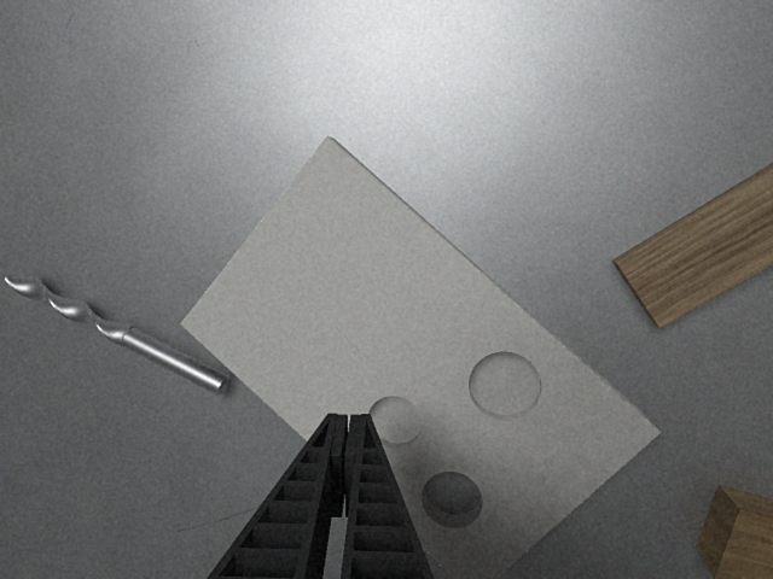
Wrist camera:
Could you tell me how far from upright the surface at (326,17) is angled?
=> 90°
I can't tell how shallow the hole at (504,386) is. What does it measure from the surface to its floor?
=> 0.5 centimeters
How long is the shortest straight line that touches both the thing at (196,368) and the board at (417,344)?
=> 0.5 centimeters
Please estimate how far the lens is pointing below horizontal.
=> 77°
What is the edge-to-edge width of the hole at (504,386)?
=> 2.2 centimeters
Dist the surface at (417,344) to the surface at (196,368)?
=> 7.8 centimeters
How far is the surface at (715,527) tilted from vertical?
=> 0°
